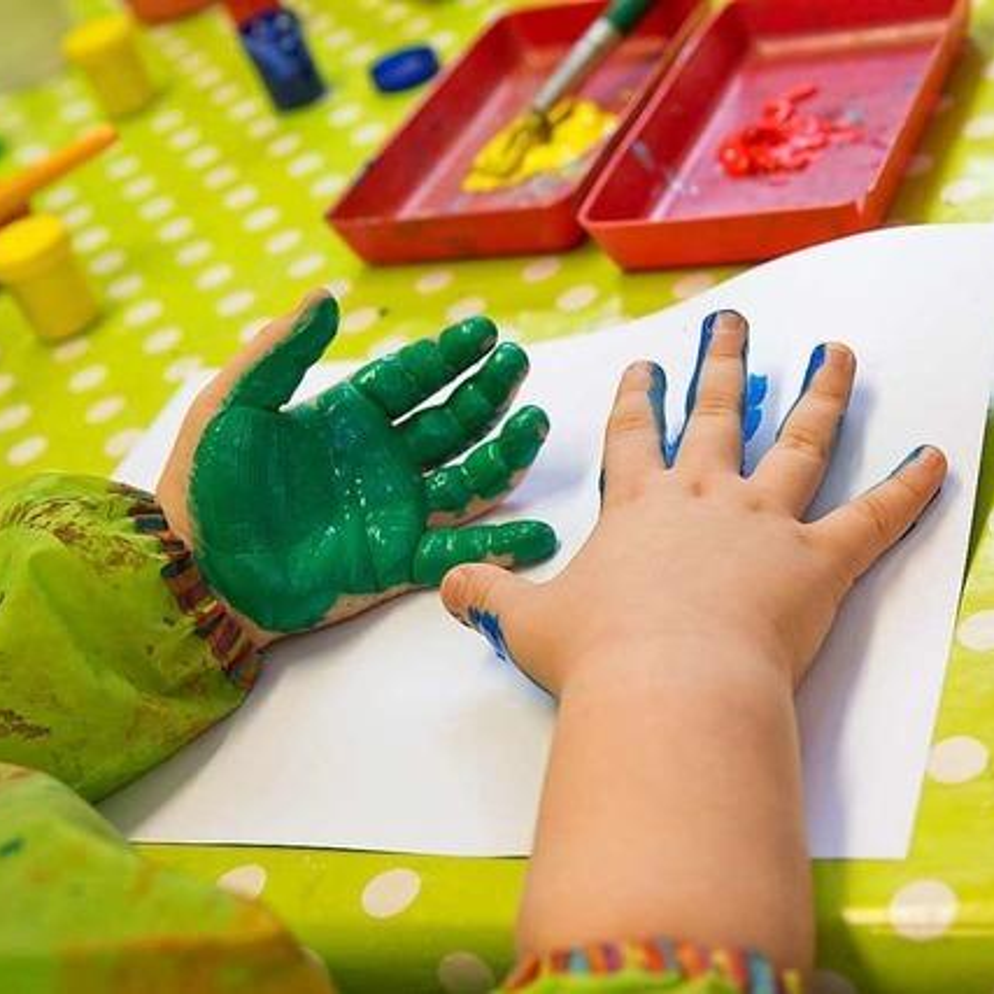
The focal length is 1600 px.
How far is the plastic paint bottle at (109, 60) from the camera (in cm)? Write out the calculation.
Endpoints: (91, 19), (129, 116)
Physical size ~ 7.4 cm
Size in the image = sqrt((129 - 91)**2 + (116 - 19)**2) = 104 px
Distance = focal length * physical size / size in the image = 1600 * 7.4 / 104 = 113.8 cm
